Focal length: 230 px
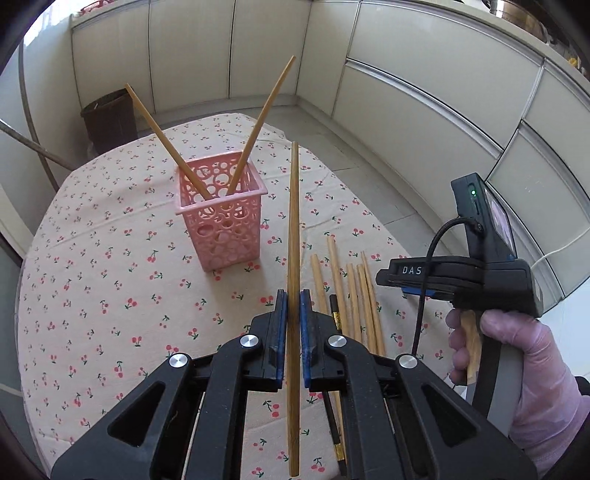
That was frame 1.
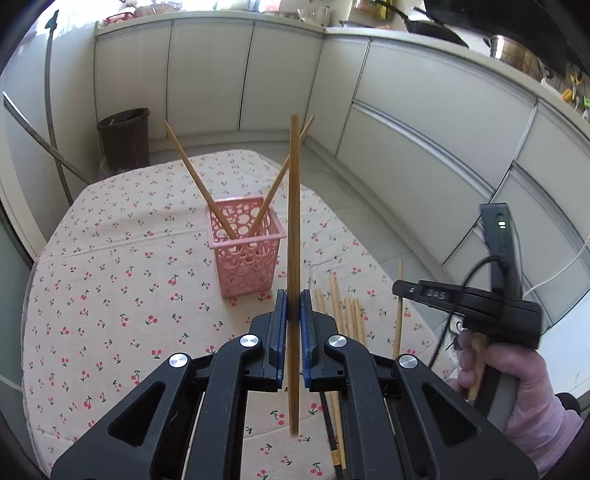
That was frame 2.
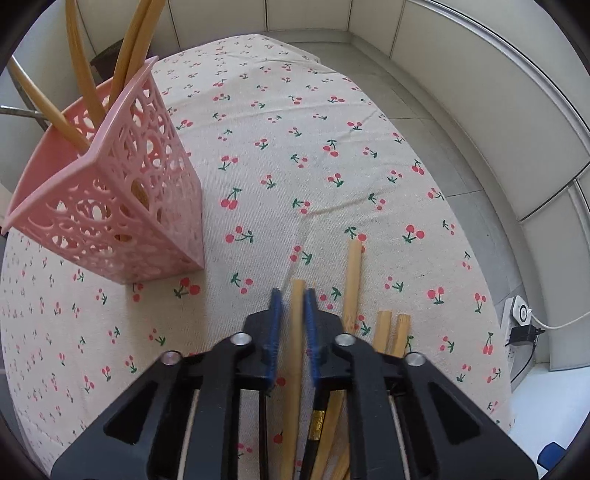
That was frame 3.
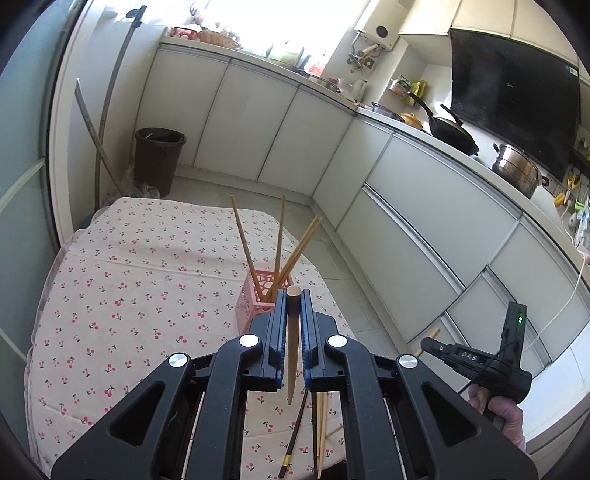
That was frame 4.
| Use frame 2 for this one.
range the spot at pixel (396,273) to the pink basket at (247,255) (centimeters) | 65 |
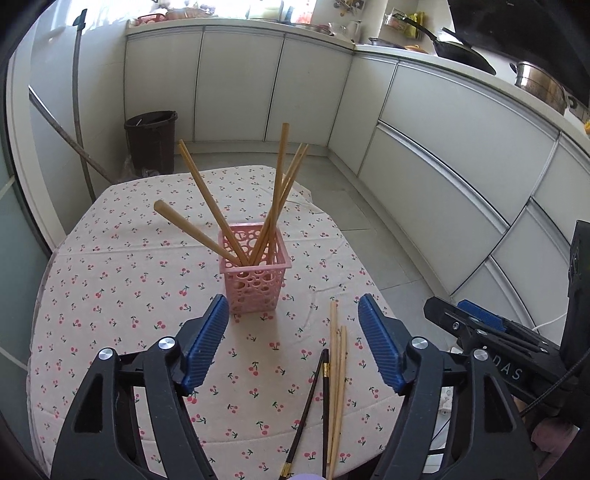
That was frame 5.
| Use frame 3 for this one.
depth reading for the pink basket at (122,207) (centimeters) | 6 |
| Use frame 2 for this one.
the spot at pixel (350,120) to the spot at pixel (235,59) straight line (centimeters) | 66 |
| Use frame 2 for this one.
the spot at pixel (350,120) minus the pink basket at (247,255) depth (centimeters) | 70 |
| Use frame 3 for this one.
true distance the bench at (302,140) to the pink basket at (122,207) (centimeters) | 15 |
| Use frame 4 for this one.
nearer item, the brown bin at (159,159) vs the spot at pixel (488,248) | spot at pixel (488,248) |
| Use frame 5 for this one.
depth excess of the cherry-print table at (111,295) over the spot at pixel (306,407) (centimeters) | 4 |
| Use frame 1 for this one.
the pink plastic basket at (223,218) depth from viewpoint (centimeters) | 19 |
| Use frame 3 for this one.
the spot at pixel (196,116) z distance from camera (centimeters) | 18 |
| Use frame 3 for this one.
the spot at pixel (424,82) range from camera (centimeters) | 52 |
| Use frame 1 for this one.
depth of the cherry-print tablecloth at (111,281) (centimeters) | 21 |
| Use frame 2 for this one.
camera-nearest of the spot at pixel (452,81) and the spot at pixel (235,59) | spot at pixel (452,81) |
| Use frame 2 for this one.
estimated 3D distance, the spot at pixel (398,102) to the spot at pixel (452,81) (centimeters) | 25 |
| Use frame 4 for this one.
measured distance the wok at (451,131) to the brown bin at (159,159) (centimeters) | 139 |
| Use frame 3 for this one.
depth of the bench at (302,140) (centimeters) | 17 |
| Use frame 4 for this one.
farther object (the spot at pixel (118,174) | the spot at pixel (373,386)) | spot at pixel (118,174) |
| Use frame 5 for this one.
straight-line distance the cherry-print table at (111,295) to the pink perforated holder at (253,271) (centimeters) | 24 |
